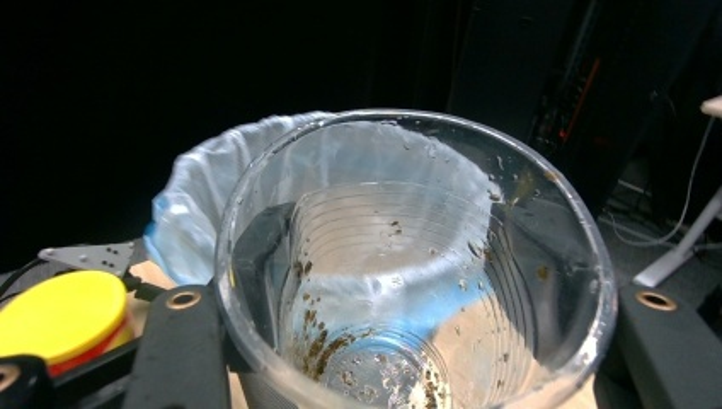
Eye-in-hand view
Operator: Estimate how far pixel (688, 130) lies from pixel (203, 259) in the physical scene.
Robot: I get 80.1 in.
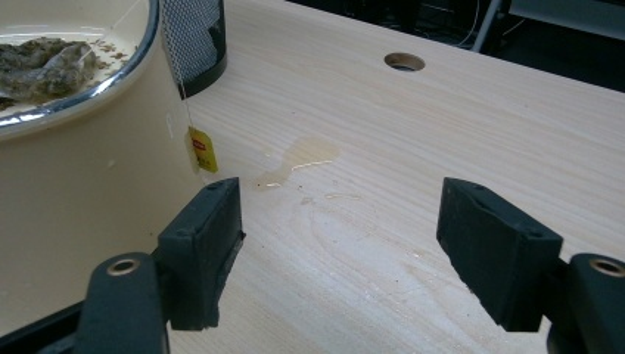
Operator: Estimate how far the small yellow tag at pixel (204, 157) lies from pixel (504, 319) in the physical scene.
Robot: I get 7.3 in.
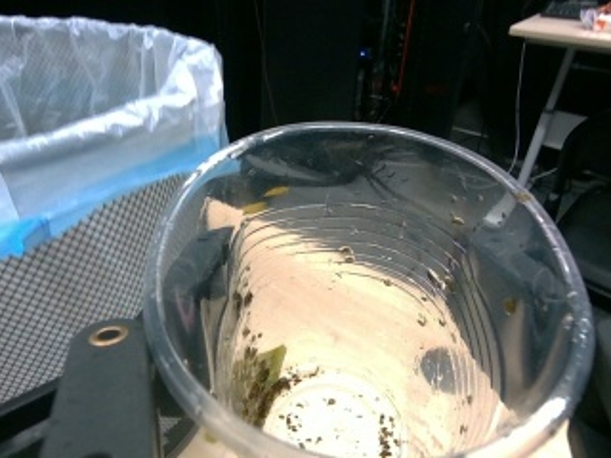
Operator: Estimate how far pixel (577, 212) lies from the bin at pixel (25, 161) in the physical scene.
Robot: I get 42.8 in.
